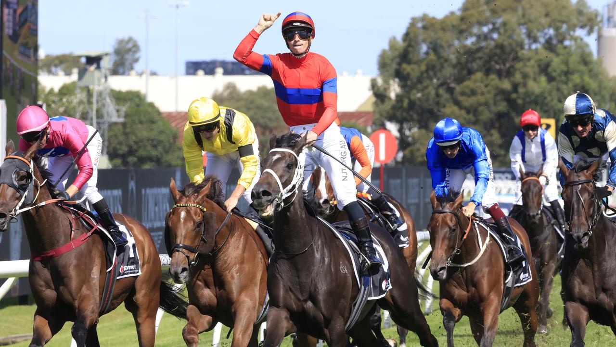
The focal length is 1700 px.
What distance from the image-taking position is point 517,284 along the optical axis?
47.1ft

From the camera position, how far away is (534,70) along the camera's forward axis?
79.9m

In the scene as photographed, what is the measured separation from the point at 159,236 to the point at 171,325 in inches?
186

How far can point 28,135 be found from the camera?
11.6 meters

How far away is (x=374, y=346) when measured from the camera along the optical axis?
39.6ft

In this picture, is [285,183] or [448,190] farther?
[448,190]

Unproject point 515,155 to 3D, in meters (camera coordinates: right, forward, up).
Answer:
(2.60, 21.34, 0.22)

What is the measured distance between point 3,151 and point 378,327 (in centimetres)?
1060

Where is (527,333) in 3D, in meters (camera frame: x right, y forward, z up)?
(1.93, 14.91, -1.40)

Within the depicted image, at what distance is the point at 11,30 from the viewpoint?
2628cm

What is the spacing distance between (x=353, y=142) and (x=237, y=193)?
15.8 ft

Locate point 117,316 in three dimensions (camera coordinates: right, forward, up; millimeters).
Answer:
(-2732, 24344, -2050)

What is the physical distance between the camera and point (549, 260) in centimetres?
1998

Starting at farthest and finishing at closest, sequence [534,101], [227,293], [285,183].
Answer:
[534,101] → [227,293] → [285,183]

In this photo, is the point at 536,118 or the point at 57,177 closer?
the point at 57,177

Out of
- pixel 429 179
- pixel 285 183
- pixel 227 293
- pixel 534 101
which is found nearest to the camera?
pixel 285 183

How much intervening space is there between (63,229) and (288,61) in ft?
6.37

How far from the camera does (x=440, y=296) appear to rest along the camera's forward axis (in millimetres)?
13898

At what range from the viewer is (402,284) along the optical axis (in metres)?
12.1

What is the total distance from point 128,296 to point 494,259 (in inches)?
117

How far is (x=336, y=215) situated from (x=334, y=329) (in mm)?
5388

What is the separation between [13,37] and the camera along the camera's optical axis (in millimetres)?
26422

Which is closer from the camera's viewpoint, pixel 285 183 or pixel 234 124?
pixel 285 183
